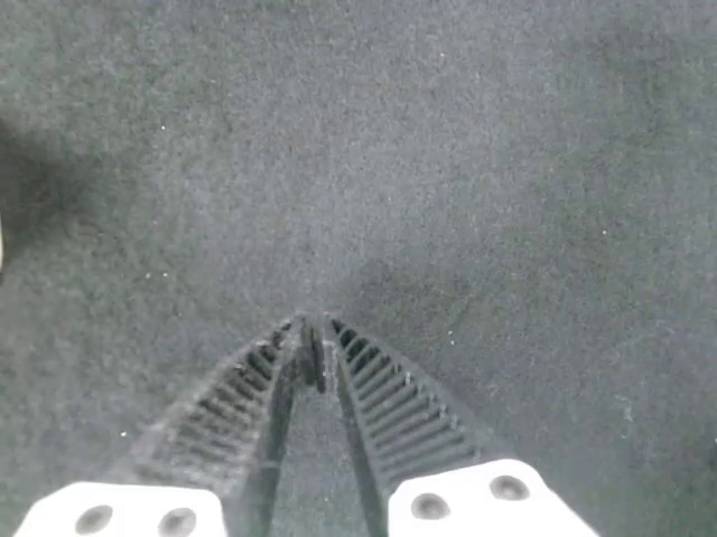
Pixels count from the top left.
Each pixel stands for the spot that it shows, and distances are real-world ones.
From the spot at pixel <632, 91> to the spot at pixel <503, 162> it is 4.4 cm.
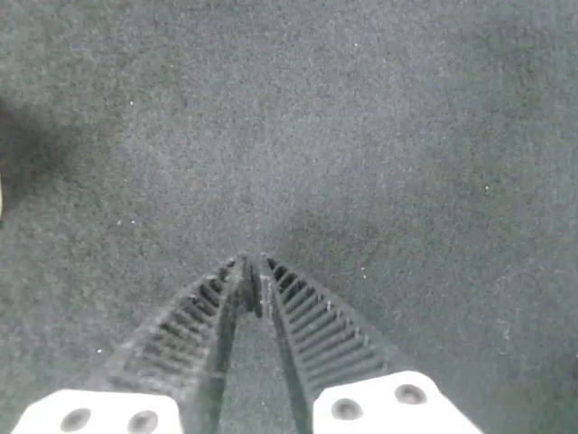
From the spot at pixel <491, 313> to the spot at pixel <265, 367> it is 8.2 cm.
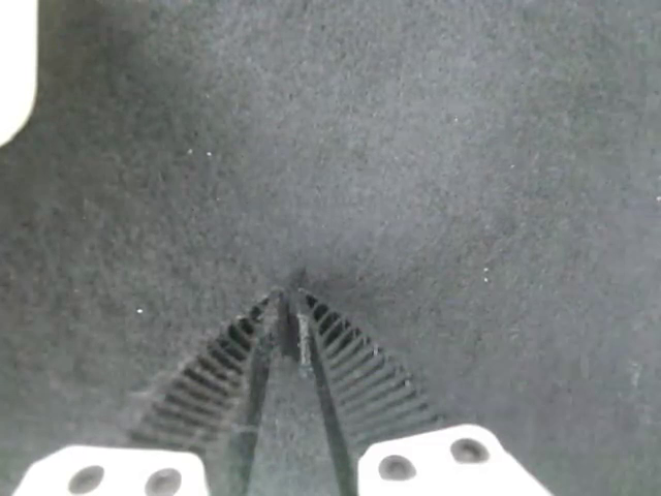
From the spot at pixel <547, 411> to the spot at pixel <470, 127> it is 8.4 cm.
